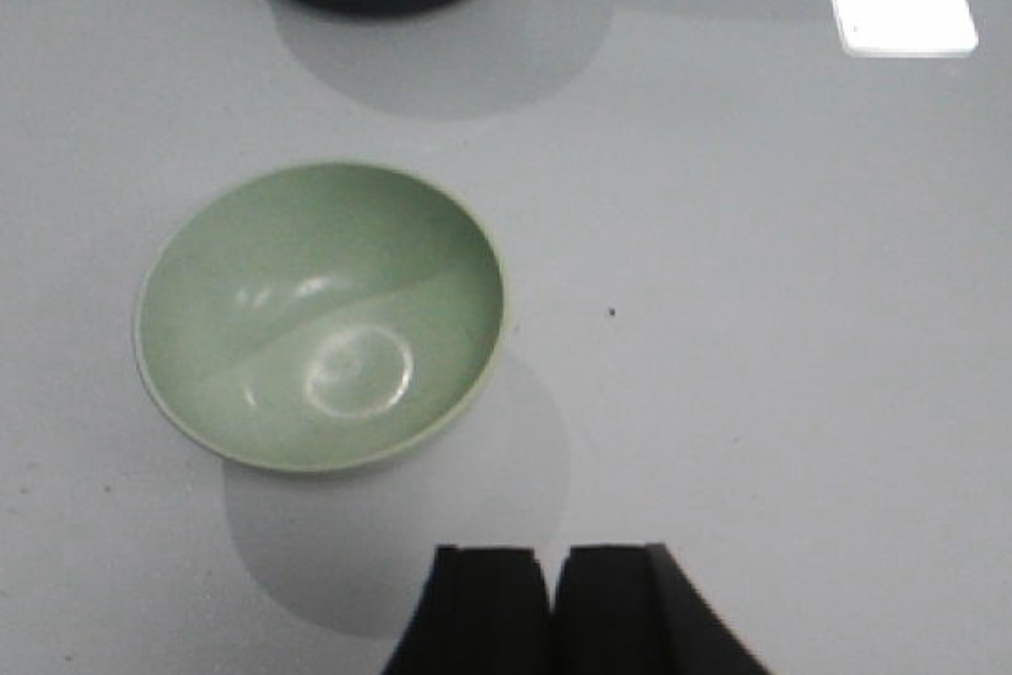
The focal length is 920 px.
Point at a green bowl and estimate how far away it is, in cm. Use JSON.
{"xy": [319, 323], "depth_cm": 40.1}
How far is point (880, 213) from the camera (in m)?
0.438
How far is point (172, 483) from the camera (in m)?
0.362
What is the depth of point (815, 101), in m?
0.471
